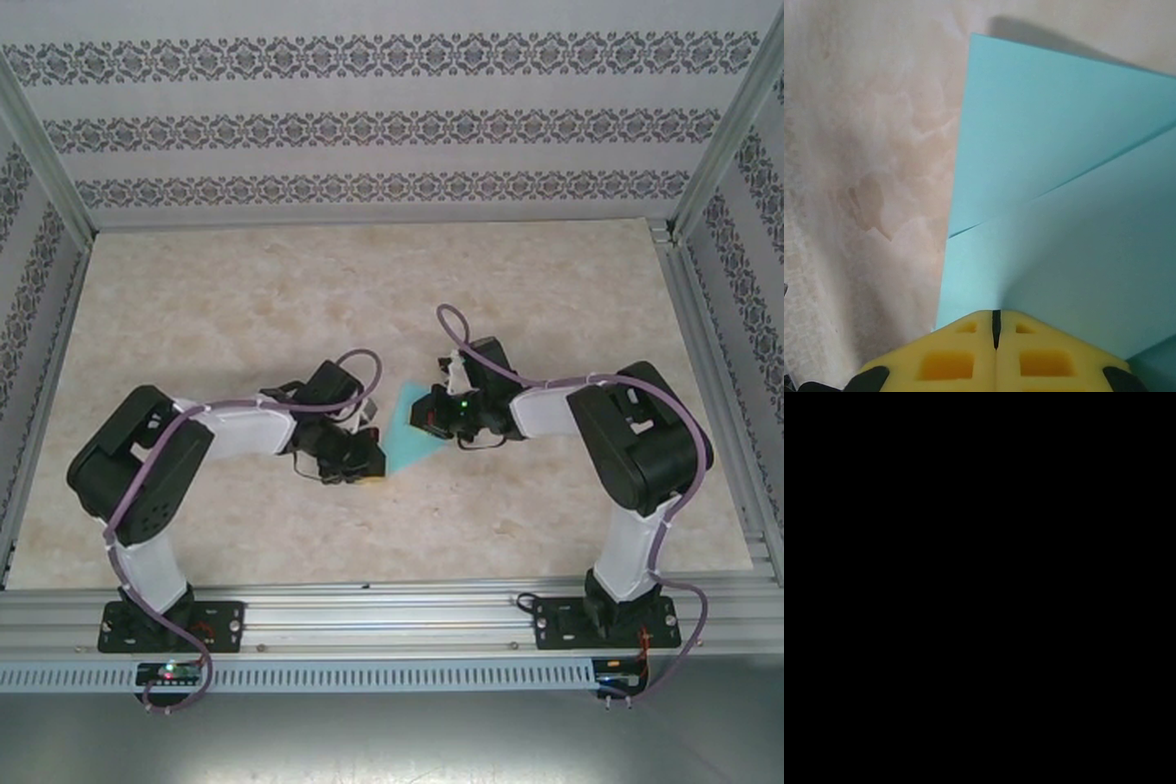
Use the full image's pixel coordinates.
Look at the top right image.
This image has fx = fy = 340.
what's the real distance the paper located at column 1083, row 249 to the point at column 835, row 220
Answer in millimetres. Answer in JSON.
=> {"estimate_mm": 167}
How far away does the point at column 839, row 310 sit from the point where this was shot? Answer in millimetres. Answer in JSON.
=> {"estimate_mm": 225}
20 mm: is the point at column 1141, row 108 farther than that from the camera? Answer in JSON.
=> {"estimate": true}
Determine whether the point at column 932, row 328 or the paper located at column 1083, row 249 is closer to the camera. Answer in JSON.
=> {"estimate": "paper located at column 1083, row 249"}
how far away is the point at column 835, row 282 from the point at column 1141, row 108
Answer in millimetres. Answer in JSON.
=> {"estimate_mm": 216}
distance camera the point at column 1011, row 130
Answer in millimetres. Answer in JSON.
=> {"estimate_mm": 81}
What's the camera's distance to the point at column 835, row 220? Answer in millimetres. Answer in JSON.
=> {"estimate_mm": 201}
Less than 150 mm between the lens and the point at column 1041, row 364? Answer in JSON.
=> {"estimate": true}
